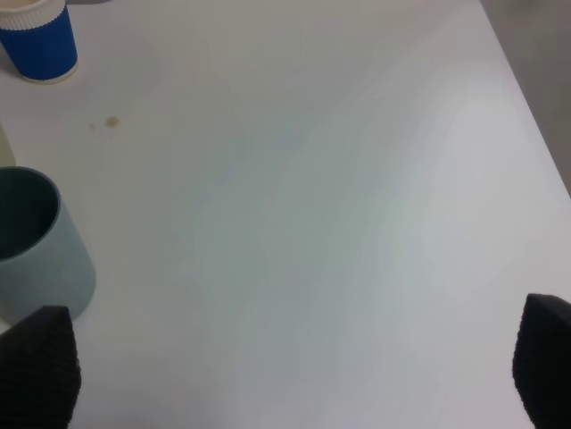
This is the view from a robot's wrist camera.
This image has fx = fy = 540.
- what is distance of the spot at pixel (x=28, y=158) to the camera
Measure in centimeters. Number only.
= 46
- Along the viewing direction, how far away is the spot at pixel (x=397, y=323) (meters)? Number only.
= 0.38
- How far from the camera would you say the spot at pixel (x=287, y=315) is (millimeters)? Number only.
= 380
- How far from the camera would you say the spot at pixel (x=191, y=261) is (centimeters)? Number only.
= 40
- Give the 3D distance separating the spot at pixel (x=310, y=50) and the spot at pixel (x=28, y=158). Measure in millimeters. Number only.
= 300
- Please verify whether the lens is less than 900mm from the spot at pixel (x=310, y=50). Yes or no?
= yes
